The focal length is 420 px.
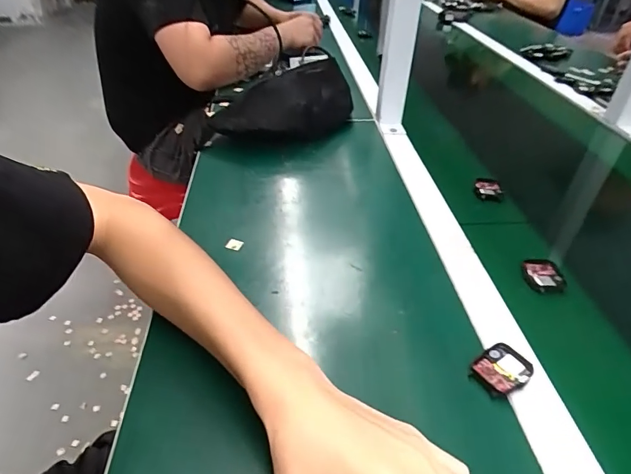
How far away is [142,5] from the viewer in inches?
36.07

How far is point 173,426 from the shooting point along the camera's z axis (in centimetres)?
30.1

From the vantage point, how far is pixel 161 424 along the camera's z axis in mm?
302

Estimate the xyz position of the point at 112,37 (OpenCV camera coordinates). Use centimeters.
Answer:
(-47.6, -46.6, 98.4)

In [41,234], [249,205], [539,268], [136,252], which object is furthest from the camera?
[249,205]

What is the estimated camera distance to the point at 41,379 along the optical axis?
1.153 meters

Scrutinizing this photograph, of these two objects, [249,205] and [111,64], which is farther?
[111,64]

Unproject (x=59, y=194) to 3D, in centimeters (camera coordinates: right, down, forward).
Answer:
(-21.1, -3.5, 34.6)

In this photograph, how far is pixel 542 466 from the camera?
0.942 feet

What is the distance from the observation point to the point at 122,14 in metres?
0.949

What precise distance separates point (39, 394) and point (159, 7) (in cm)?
101.1

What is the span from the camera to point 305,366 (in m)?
0.296

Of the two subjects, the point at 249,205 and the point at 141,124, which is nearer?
the point at 249,205

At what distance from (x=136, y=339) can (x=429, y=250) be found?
1.095m

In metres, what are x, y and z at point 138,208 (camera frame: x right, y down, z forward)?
(-0.174, -0.028, 0.412)

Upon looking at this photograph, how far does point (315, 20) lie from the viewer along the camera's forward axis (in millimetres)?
1112

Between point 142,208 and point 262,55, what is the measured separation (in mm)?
659

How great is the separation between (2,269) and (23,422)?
100.4 centimetres

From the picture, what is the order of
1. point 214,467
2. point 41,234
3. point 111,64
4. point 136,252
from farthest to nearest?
point 111,64
point 136,252
point 41,234
point 214,467

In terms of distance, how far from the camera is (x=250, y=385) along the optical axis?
28.3cm

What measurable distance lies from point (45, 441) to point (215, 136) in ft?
2.987

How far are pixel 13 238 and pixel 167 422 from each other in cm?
17.8
